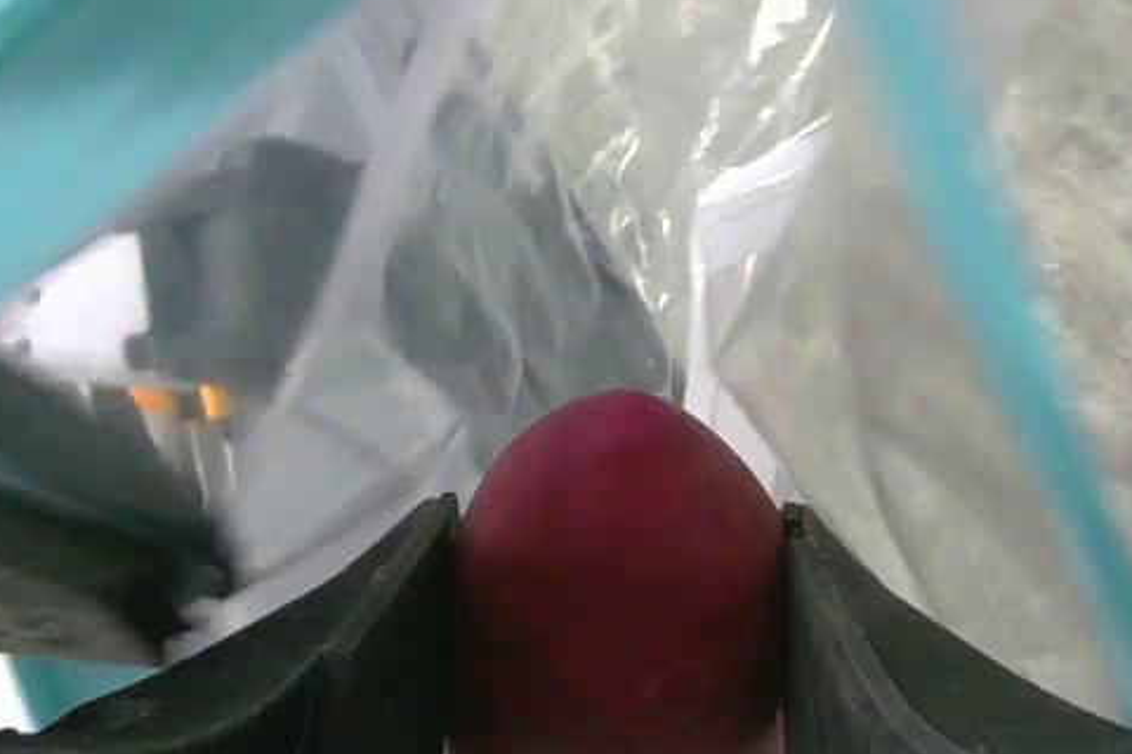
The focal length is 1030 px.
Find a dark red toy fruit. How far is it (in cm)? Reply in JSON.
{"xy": [626, 644], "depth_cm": 11.5}
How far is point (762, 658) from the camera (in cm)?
12.2
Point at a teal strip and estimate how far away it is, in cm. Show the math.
Location: (963, 279)
Endpoints: (950, 291), (1033, 262)
Span in pixels = sqrt((1033 - 950)^2 + (291 - 262)^2) = 88 px
Actual span: about 2.5 cm
Distance from the camera = focal length * actual span / span in pixels = 1030 * 2.5 / 88 = 29.3 cm
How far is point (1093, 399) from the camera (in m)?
0.254
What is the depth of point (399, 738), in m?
0.102
